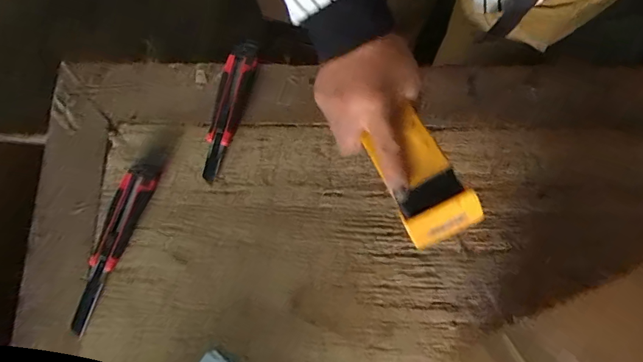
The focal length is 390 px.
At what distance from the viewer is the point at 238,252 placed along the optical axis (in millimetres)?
474

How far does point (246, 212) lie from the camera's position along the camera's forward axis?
48.6 cm

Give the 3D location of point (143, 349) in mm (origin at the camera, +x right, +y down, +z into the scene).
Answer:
(-203, 192, 444)

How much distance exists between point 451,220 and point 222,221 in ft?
0.921

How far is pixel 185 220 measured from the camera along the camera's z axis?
1.581ft

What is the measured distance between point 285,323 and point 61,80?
1.388 ft

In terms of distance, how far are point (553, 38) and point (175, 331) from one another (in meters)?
0.592

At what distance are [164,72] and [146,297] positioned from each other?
28.8 cm

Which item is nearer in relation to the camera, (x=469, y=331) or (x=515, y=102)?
(x=469, y=331)

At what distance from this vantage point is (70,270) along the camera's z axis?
46.0cm

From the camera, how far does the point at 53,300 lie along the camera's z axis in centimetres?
44.9

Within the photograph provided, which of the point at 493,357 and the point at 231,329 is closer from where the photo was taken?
the point at 493,357

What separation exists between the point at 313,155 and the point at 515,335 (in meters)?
0.294

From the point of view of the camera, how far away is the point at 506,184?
484mm

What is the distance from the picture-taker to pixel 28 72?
40.84 inches

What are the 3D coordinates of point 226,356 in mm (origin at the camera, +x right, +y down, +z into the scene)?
(-108, 200, 442)

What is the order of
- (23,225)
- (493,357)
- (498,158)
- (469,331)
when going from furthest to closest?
(23,225), (498,158), (469,331), (493,357)

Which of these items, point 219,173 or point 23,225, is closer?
point 219,173

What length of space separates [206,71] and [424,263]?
37.5cm

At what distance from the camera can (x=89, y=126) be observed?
510 millimetres

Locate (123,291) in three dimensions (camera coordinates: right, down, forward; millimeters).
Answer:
(-233, 130, 458)

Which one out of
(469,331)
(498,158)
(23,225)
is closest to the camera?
(469,331)

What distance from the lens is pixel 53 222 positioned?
1.525 feet
